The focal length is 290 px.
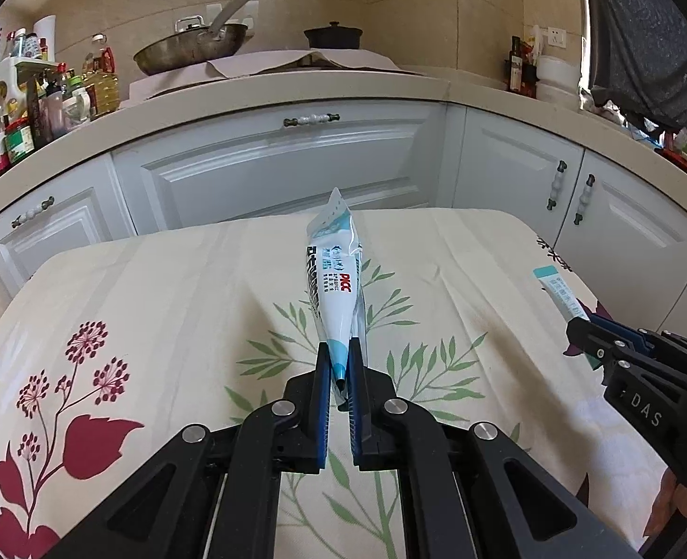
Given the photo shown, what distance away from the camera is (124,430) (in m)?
0.13

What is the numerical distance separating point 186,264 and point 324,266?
0.20 meters

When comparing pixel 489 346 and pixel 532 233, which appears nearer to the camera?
pixel 489 346

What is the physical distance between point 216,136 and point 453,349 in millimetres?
506

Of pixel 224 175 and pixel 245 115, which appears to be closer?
pixel 245 115

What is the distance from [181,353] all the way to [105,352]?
82mm

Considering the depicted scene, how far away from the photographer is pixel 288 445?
0.07 metres

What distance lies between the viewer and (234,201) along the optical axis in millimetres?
542

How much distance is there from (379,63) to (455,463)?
2.774 ft

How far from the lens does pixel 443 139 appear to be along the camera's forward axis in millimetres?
722

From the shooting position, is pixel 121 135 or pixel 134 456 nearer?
pixel 134 456

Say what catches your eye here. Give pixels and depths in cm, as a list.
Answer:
- dark pot [333, 35]: 62.8 cm
- wok [190, 49]: 43.6 cm
- flowered cloth [155, 302]: 22.4 cm

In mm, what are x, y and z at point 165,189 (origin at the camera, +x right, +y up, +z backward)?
(-334, 169, -451)

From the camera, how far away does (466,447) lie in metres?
0.06

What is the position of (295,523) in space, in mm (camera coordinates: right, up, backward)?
(-23, -120, -104)

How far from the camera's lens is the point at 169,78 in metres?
0.43

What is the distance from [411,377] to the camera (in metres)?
0.17

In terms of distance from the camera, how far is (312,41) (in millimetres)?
651
